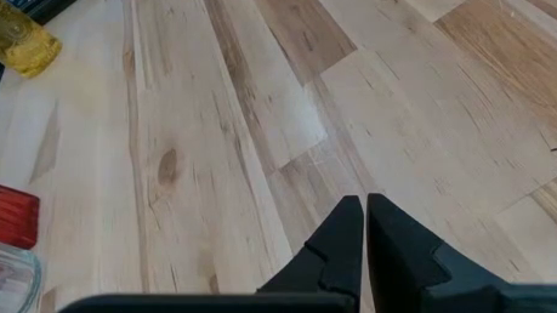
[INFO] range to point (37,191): 36.3 cm
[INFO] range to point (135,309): 3.7 cm
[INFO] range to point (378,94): 21.9 cm
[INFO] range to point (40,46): 50.8 cm
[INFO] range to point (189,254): 23.3 cm
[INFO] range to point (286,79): 26.7 cm
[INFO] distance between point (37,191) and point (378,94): 30.7 cm
